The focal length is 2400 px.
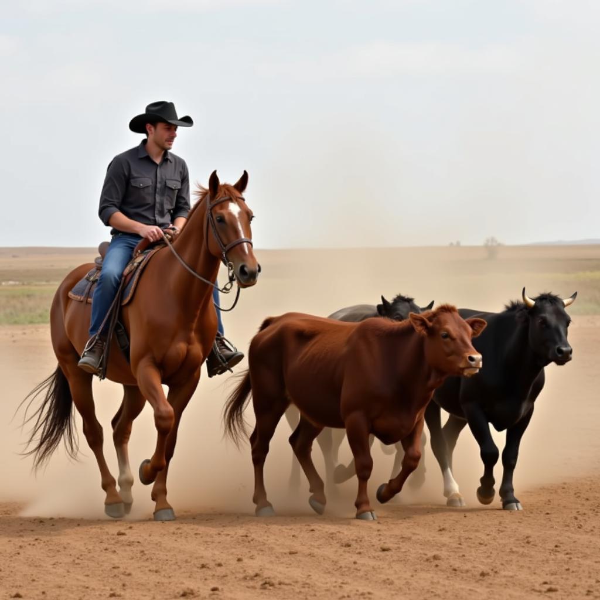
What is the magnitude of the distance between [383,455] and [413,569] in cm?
1046

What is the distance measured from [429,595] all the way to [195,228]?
19.0ft

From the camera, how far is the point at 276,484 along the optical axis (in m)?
22.3

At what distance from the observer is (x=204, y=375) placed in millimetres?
40937

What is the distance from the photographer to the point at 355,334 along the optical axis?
18844 mm

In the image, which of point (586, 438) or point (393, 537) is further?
point (586, 438)

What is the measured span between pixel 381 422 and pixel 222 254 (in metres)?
1.74

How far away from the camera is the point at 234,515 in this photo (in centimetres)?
1928

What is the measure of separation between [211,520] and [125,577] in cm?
413

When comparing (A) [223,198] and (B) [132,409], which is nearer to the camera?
(A) [223,198]

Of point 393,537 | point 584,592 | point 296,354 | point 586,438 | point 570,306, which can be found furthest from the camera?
point 570,306

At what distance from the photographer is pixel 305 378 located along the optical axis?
748 inches

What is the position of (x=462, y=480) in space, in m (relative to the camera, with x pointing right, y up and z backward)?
(1.56, -1.74, -23.12)

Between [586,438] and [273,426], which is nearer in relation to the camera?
[273,426]

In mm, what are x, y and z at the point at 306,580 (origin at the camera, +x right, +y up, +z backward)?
(36, -1642, -14016)

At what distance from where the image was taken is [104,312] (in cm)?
1905

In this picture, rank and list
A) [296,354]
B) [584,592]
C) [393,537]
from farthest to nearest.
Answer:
1. [296,354]
2. [393,537]
3. [584,592]

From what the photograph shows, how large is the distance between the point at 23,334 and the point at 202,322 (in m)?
44.3

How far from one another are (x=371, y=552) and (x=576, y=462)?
10.9m

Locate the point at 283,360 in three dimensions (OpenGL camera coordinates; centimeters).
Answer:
(-14, -49, -1972)

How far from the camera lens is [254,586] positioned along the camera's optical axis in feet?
45.4

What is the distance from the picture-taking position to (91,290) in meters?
20.1

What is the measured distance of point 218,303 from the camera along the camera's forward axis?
2034 centimetres
